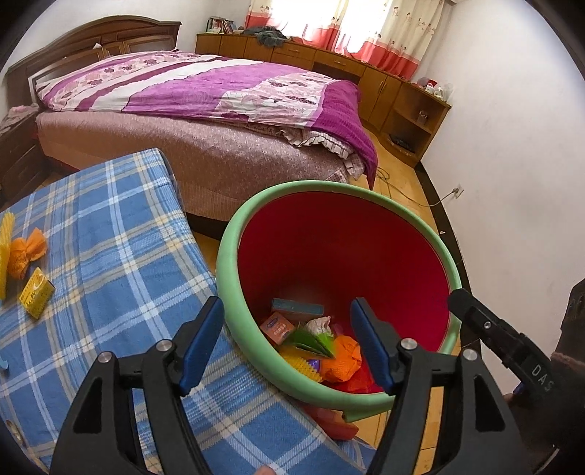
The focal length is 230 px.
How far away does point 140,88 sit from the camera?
0.64m

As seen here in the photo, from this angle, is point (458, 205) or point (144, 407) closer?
point (144, 407)

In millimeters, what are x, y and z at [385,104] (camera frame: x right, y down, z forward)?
(1080, -1549, 2026)

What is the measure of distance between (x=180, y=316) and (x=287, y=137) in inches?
20.74

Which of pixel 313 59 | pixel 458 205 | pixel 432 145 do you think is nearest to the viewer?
pixel 458 205

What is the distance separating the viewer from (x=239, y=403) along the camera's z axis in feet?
0.40

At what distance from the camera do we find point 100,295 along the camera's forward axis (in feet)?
0.45

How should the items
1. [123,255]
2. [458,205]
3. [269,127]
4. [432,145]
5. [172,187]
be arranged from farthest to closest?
[432,145] → [458,205] → [269,127] → [172,187] → [123,255]

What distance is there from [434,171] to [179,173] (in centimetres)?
192.6

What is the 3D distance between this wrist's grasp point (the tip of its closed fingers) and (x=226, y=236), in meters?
0.07

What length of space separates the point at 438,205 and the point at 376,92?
5.104ft

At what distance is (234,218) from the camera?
184 mm

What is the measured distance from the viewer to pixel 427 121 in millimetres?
1759

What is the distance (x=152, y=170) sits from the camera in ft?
0.82

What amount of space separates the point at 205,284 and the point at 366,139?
0.57 m

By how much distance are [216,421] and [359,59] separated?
10.794 feet

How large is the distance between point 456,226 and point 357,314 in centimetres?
151.8

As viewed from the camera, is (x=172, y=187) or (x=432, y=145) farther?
(x=432, y=145)

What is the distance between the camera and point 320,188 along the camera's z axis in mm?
258

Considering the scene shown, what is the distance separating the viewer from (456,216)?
3.915ft

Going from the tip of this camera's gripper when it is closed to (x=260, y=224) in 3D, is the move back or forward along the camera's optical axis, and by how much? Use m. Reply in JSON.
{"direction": "forward", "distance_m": 0.089}

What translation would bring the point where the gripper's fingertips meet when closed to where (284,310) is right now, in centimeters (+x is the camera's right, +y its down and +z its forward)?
(-0.8, 7.7, 22.5)

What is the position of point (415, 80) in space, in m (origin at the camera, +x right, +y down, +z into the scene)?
(1.659, -2.126, 2.045)

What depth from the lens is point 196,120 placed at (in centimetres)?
56.2

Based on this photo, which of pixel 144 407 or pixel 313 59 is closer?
pixel 144 407

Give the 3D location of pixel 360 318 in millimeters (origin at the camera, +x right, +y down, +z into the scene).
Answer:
(34, 36, 99)

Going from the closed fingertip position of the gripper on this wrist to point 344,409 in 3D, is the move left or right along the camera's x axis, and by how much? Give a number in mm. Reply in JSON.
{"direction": "right", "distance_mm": 37}
